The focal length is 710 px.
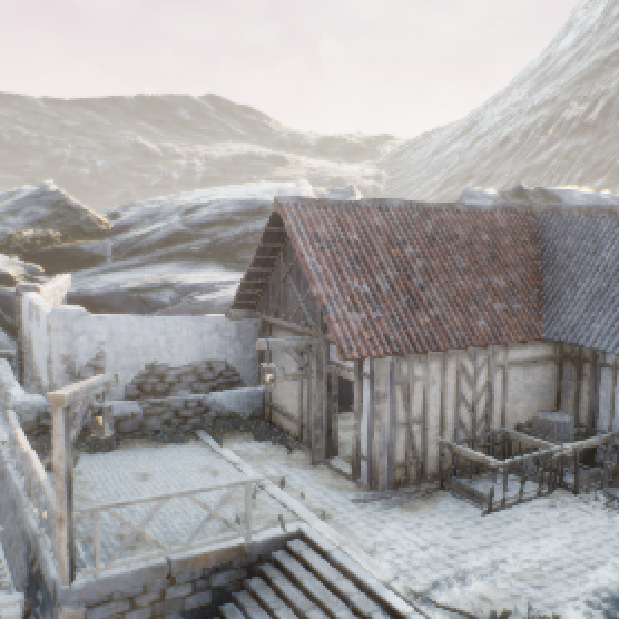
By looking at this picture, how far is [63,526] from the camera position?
1120 cm

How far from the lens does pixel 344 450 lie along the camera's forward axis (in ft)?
56.9

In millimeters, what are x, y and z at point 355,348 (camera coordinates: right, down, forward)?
(945, 770, 13867)

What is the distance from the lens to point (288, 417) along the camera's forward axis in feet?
59.1

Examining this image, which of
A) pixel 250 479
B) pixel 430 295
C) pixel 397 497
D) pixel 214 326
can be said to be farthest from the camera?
pixel 214 326

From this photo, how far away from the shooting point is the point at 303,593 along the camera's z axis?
11931 millimetres

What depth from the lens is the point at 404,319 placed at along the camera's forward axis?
14774mm

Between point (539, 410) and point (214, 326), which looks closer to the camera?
point (539, 410)

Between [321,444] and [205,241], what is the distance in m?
17.7

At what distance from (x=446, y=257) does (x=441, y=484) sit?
17.3 feet

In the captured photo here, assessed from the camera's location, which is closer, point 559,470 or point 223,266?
point 559,470

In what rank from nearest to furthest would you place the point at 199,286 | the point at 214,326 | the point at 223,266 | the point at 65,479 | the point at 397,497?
the point at 65,479 < the point at 397,497 < the point at 214,326 < the point at 199,286 < the point at 223,266

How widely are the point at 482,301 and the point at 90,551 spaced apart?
945cm

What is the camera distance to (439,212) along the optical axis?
58.0ft

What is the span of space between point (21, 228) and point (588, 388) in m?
24.8

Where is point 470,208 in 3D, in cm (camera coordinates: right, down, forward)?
(429, -264, 1833)

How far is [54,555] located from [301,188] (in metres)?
27.4

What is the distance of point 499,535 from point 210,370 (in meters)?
9.32

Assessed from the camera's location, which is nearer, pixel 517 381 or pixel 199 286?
pixel 517 381

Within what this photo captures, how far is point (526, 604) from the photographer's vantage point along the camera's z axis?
34.1ft

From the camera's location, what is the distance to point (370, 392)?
571 inches

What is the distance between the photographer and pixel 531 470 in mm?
14864

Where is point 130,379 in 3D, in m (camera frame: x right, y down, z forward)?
(-4.45, 1.80, 18.74)
